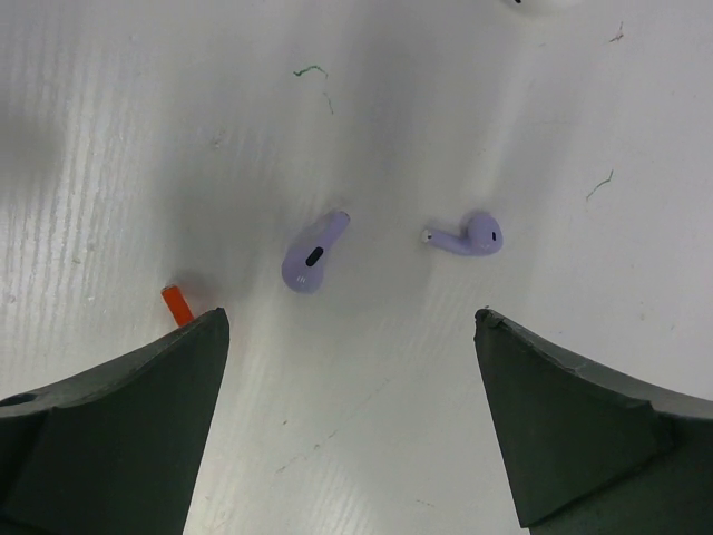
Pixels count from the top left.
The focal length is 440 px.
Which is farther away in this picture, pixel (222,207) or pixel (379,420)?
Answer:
pixel (379,420)
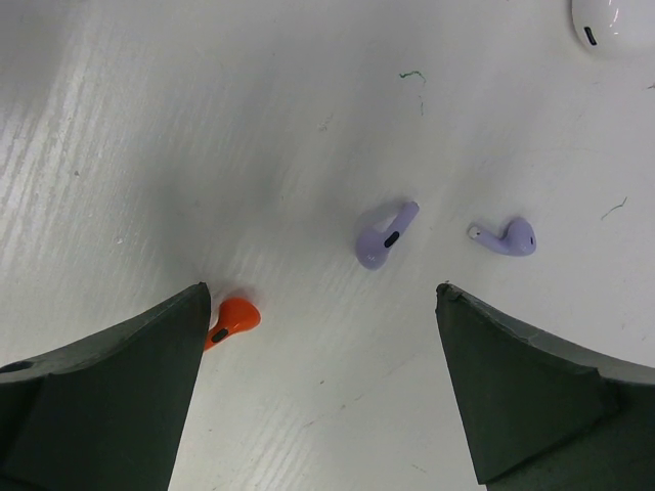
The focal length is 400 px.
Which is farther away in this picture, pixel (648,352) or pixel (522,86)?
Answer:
pixel (648,352)
